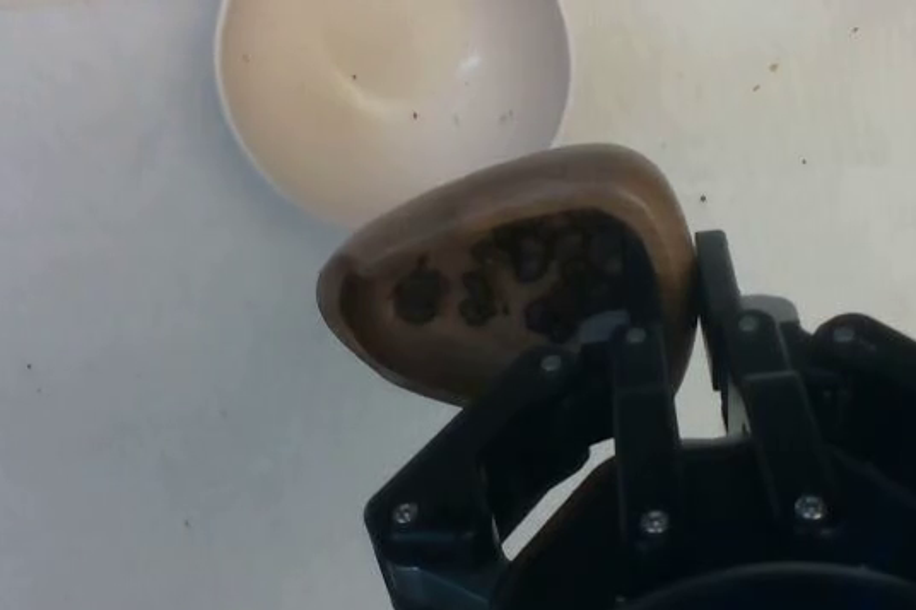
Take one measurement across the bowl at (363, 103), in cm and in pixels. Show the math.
True span ≈ 11.7 cm
Edge pixels: (224, 113), (563, 113)
Span in pixels = 563 - 224 = 339 px
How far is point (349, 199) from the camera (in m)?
0.394
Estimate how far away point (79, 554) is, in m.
0.521
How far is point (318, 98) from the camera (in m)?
0.396
